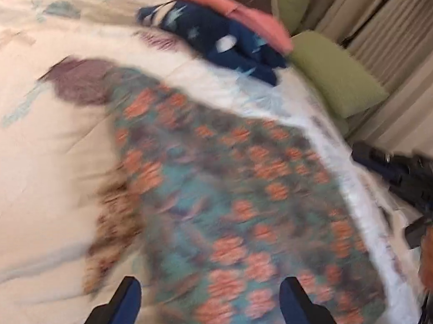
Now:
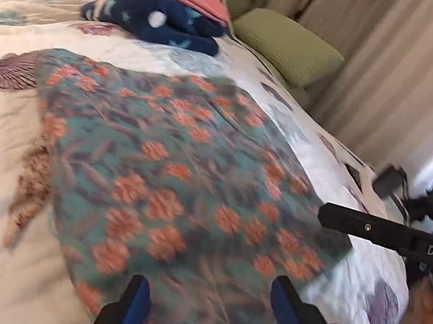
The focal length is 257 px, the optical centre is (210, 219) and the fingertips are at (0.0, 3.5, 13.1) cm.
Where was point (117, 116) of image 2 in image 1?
[205, 165]
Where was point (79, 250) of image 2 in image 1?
[177, 311]
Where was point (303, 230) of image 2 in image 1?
[355, 290]
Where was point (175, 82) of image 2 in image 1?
[251, 125]
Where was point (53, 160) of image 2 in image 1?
[143, 207]
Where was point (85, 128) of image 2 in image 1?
[180, 179]
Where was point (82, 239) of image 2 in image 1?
[180, 300]
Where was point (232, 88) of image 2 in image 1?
[302, 140]
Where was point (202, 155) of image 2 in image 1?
[282, 214]
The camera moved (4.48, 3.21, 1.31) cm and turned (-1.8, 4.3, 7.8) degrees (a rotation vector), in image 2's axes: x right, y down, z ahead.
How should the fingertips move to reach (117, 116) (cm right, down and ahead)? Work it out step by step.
In image 1: (205, 165)
Lens distortion: too large to triangulate
Estimated depth ≈ 17.4 cm
Right of the camera ≈ -7.0 cm
Down from the camera ≈ -7.8 cm
From the fingertips = (right, down, depth) - fingertips = (-7.0, -7.8, 17.4) - (0.0, 3.5, 13.1) = (-7.0, -11.3, 4.3) cm
Would closing now pinch that exact spot? no
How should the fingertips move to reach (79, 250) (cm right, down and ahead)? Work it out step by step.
In image 1: (177, 311)
Lens distortion: too large to triangulate
Estimated depth ≈ 12.1 cm
Right of the camera ≈ -6.8 cm
Down from the camera ≈ 1.7 cm
From the fingertips = (right, down, depth) - fingertips = (-6.8, 1.7, 12.1) - (0.0, 3.5, 13.1) = (-6.8, -1.8, -1.0) cm
Would closing now pinch that exact spot? no
